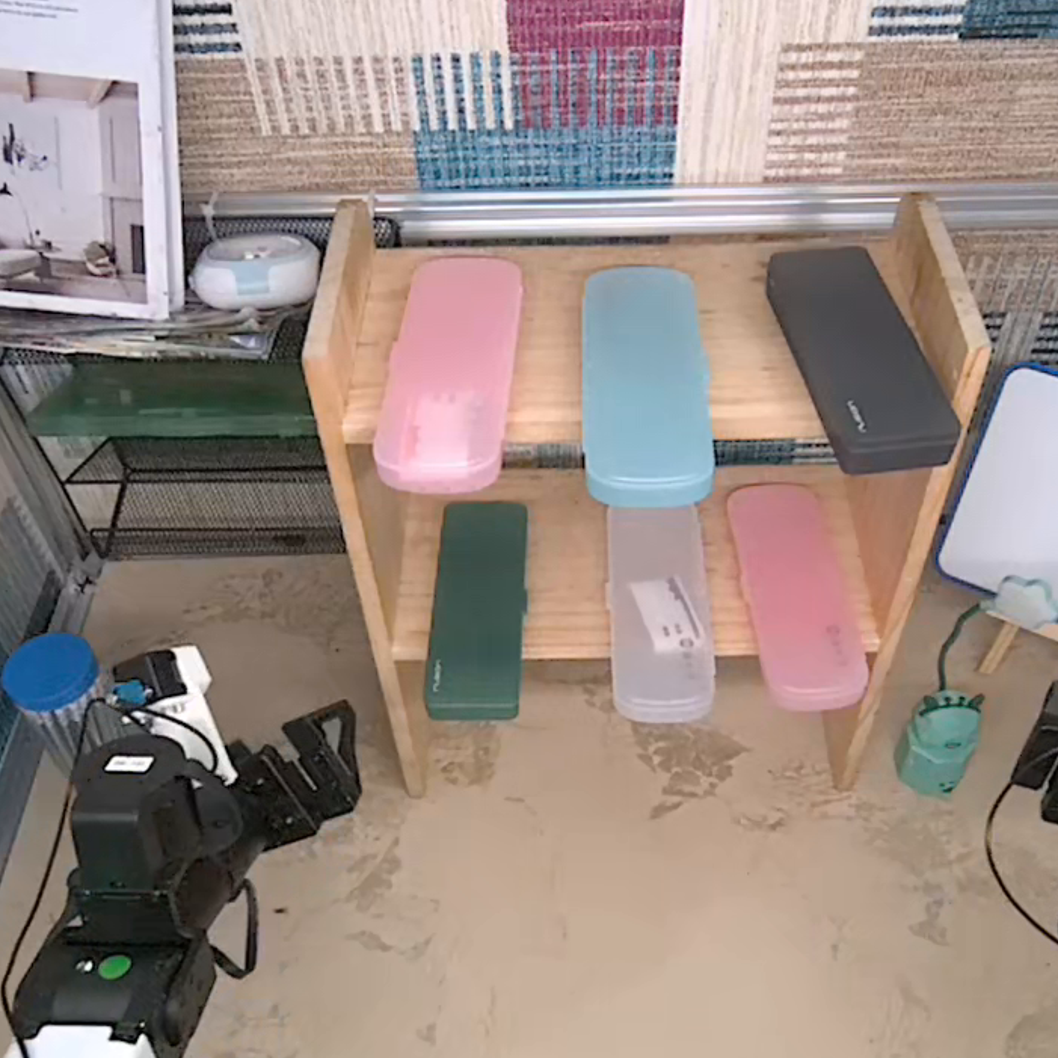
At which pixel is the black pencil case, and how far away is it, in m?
(880, 405), 0.668 m
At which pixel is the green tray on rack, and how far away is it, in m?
(95, 396), 1.015 m
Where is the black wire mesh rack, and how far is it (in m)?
(135, 497), 1.200 m
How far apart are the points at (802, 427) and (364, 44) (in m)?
0.465
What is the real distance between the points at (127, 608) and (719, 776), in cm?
64.3
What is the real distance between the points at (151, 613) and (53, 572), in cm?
14.1
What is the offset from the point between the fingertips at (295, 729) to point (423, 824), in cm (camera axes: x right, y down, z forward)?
6.1, 9.9, 21.0
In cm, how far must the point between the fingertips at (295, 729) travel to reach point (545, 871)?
28.7
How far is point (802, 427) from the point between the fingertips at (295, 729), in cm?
40.2
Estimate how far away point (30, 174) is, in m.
0.807
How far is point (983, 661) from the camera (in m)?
1.113
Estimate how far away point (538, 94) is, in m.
0.898
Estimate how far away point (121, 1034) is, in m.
0.542
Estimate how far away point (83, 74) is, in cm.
79.2
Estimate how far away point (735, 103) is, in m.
0.913
